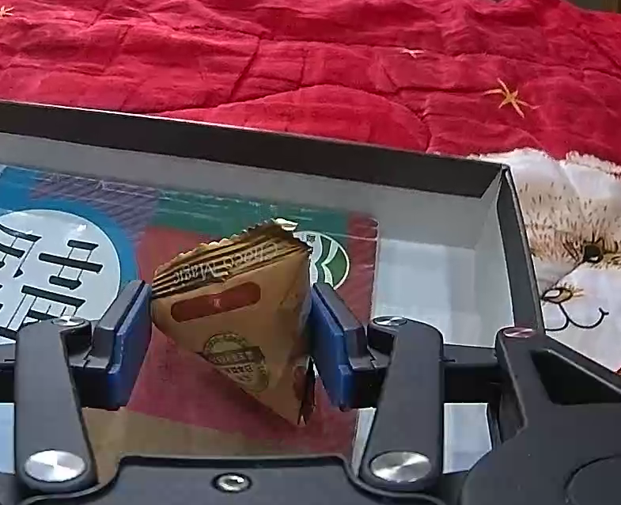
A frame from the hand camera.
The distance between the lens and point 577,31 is 396 millimeters.
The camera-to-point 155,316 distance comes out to 134 millimeters.
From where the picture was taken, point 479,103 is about 307 millimeters away.
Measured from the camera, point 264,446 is 161 millimeters away.
